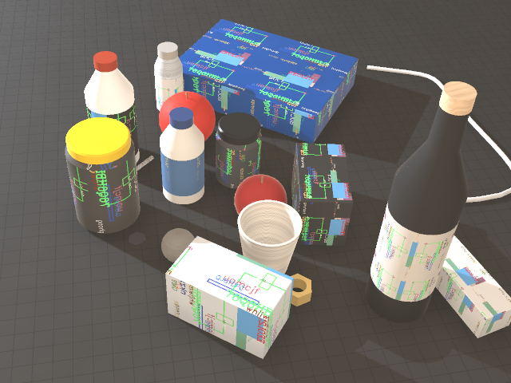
Question: From this vantage point, how far off is the point at (x=264, y=65)?
Answer: 108.0 centimeters.

Question: How far would I have to move to get from the point at (x=321, y=199) to the box at pixel (x=268, y=78) in a straight line?
Answer: 30.3 centimeters.

Question: The bottle at pixel (x=182, y=158) and the point at (x=154, y=140): which one is nearer to the camera?
Answer: The bottle at pixel (x=182, y=158).

Question: I'd like the distance from the camera to the box at pixel (x=268, y=78).
Answer: 105.4 centimeters.

Question: Let me know the depth of the point at (x=321, y=199).
Answer: 82.2 centimeters.

Question: Measure how much further back the point at (x=409, y=61) is relative to the point at (x=437, y=270).
Answer: 47.1 centimeters.

Question: How far is the point at (x=283, y=111) from me, looking through this camera?
Answer: 100.9 centimeters.

Question: Please estimate how far the point at (x=437, y=270) lies from the bottle at pixel (x=182, y=158).
Answer: 34.2 centimeters.

